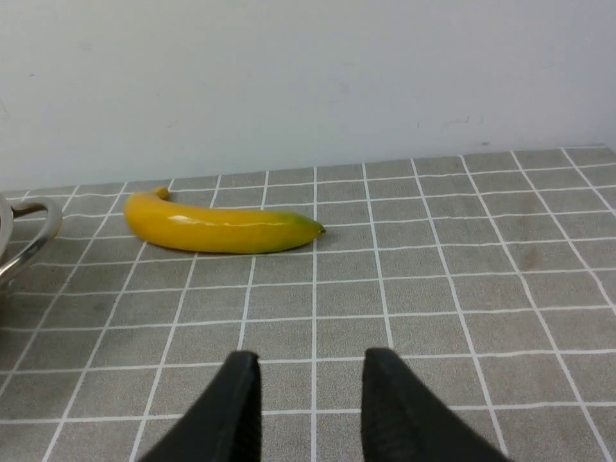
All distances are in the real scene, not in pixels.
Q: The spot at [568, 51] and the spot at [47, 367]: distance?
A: Looks like 47.4 centimeters.
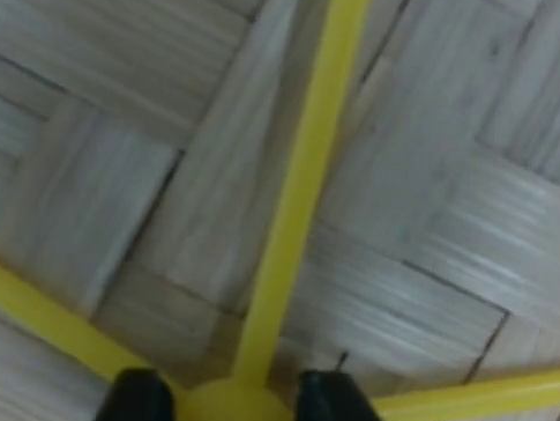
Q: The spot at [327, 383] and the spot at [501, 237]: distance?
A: Looks like 3.2 centimeters.
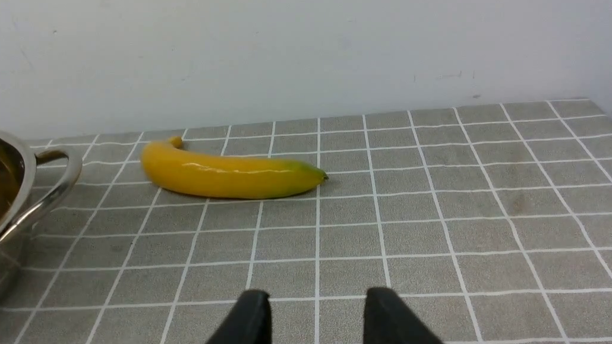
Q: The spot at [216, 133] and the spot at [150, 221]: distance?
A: Looks like 15.1 centimeters.
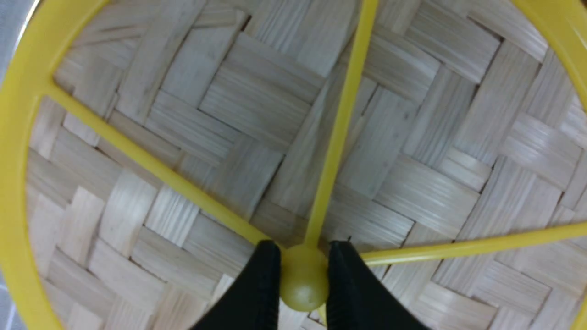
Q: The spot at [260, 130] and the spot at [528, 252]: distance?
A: Looks like 9.0 centimeters.
